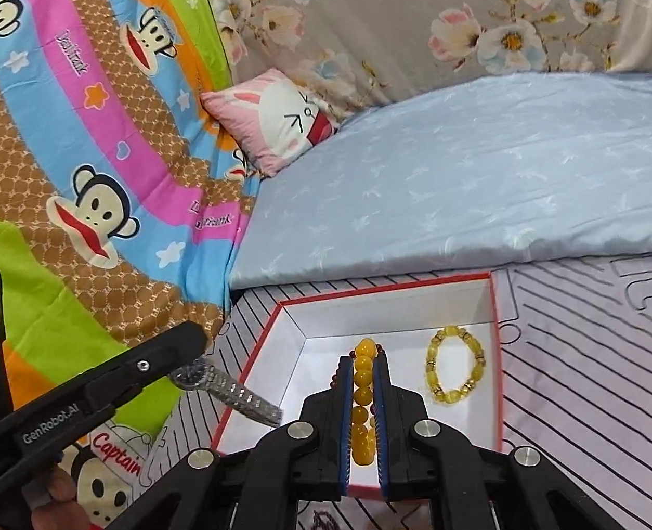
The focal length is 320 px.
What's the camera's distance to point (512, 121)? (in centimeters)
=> 56.9cm.
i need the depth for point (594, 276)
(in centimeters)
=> 24.9cm.
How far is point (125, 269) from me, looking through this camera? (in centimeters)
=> 49.1cm.
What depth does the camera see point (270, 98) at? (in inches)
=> 35.3in.
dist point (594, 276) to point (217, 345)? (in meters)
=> 0.503m.
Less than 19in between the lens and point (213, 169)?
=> No.
